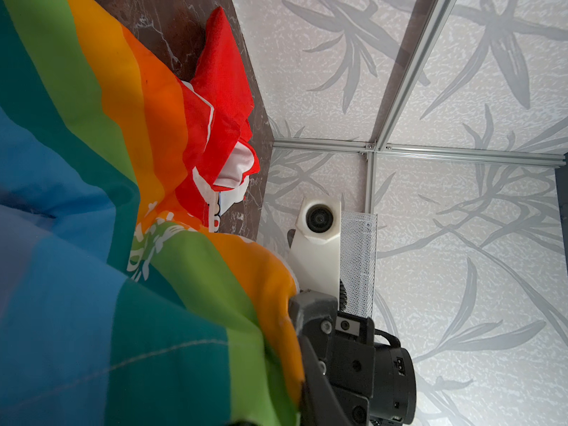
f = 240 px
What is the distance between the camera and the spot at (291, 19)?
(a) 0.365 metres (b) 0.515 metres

(b) 0.515 metres

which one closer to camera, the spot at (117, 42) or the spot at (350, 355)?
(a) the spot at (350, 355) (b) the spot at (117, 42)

(a) the spot at (350, 355)

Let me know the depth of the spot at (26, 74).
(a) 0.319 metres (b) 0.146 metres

(b) 0.146 metres

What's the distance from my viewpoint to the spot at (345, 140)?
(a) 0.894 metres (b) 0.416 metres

(a) 0.894 metres

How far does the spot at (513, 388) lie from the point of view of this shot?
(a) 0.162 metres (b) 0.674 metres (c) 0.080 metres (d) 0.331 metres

(b) 0.674 metres

